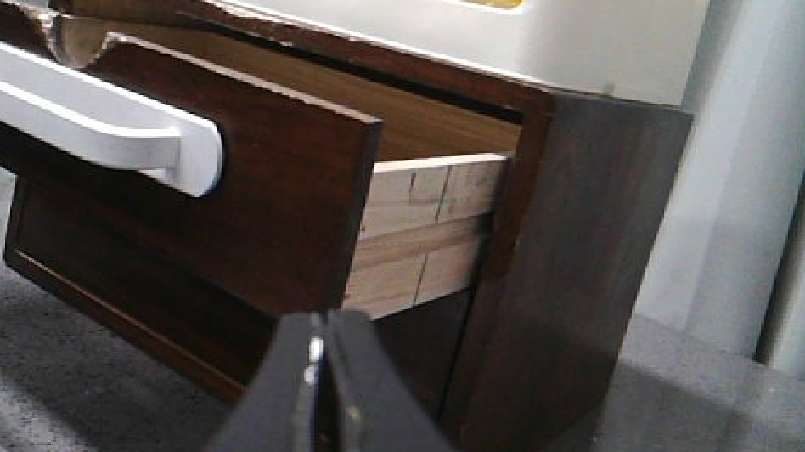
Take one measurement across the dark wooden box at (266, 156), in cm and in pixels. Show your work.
Real size ≈ 20.5 cm
Edges: (210, 388), (299, 25)
Size in the image = sqrt((299 - 210)^2 + (388 - 25)^2) = 374 px
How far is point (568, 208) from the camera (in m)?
0.394
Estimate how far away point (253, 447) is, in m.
0.079
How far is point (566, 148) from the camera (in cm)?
37.0
